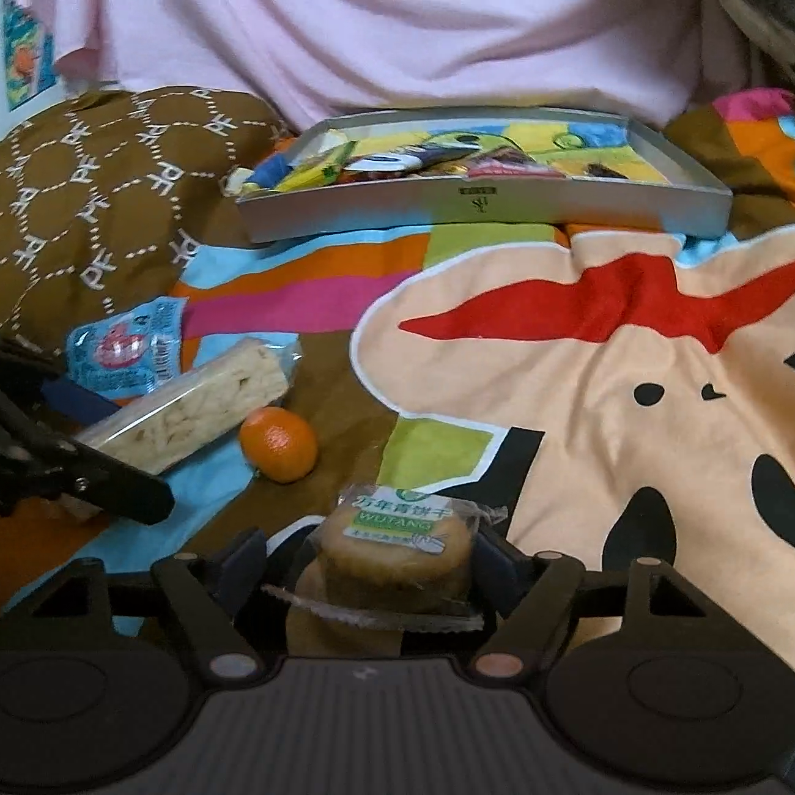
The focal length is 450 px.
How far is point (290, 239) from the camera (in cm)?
32.3
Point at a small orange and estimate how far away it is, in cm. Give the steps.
Pixel: (279, 445)
Opposite edges: (248, 415), (310, 471)
Size in the image = √((310 - 248)² + (471 - 415)²) = 84 px
Actual size ≈ 3.7 cm
Distance = focal length · actual size / size in the image = 450 · 3.7 / 84 = 19.8 cm
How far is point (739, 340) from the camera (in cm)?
16.9
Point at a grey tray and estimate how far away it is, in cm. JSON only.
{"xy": [694, 205], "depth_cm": 20.9}
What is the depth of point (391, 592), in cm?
11.3
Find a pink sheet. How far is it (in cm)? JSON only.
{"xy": [320, 59], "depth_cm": 38.6}
